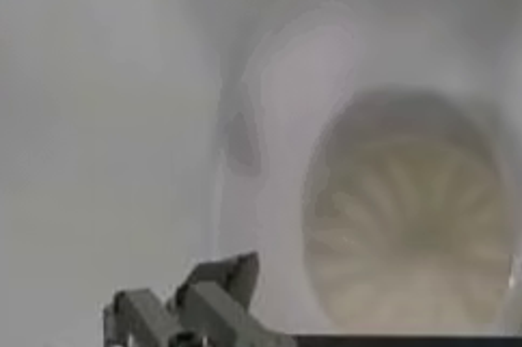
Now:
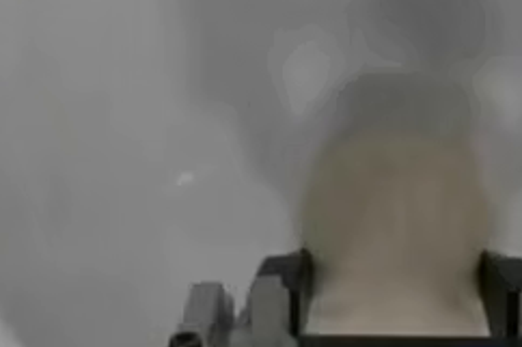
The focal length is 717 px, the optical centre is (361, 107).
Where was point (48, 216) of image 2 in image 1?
out of view
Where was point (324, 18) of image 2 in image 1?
out of view
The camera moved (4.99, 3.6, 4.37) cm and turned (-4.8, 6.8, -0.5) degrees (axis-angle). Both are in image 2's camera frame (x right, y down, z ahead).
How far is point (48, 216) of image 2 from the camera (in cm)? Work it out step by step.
Match in image 1: out of view, so can't triangulate
Depth ≈ 22.9 cm
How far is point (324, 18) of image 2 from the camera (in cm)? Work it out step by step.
Match in image 1: out of view, so can't triangulate
Depth ≈ 24.3 cm
